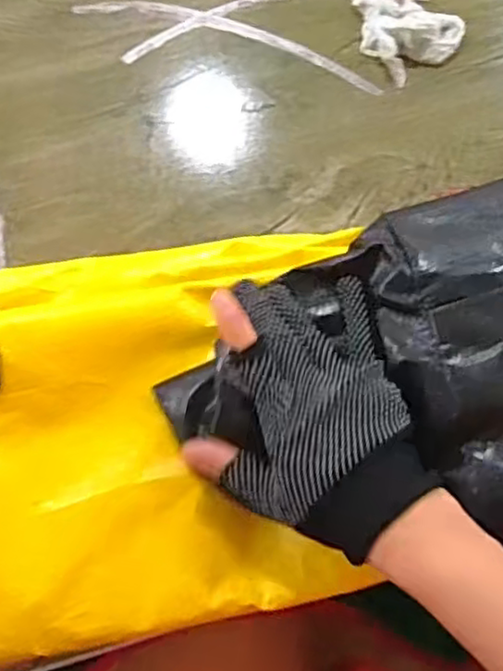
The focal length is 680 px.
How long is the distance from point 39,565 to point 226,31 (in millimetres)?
427

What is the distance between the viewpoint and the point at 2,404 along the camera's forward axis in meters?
0.427

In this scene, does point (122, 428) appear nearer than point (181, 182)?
Yes

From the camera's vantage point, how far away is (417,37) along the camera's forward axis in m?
0.524

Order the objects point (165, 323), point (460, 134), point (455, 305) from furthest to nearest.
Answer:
point (460, 134) > point (165, 323) > point (455, 305)

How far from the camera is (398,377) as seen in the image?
412 mm

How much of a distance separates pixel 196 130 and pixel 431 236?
0.723ft

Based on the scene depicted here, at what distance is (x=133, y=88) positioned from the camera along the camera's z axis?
21.91 inches

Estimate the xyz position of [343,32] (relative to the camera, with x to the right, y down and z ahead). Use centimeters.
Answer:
(8.0, -26.3, 55.7)

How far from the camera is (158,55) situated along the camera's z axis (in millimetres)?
564

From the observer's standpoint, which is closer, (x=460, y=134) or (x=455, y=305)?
(x=455, y=305)

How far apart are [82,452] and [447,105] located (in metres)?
0.375

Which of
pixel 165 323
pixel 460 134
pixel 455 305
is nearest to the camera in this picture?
pixel 455 305

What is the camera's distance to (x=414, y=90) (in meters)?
0.533

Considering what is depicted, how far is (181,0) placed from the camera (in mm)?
580

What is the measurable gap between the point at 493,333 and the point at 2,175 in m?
0.381

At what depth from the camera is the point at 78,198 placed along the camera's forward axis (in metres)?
0.526

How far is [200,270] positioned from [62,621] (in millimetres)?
218

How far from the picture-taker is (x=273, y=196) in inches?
20.19

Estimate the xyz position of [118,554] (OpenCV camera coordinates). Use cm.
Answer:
(-7.5, 12.3, 42.5)

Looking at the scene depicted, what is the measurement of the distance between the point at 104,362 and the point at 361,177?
0.235 metres

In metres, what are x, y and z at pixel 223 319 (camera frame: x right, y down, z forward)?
(-0.015, -0.010, 0.385)

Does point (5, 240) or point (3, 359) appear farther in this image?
point (5, 240)
